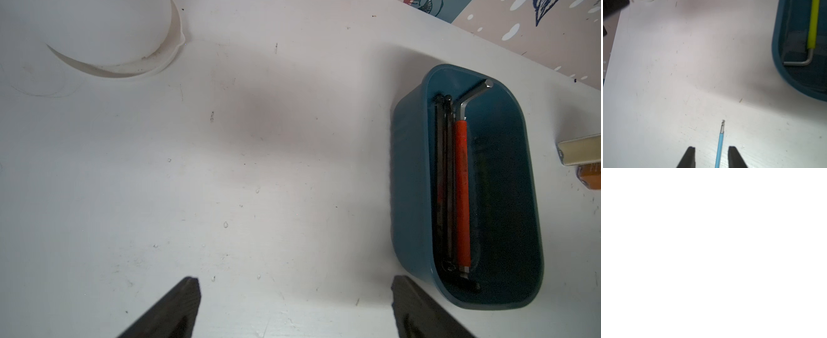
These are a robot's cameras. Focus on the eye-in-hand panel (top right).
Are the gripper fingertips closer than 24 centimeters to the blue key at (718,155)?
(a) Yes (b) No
(a)
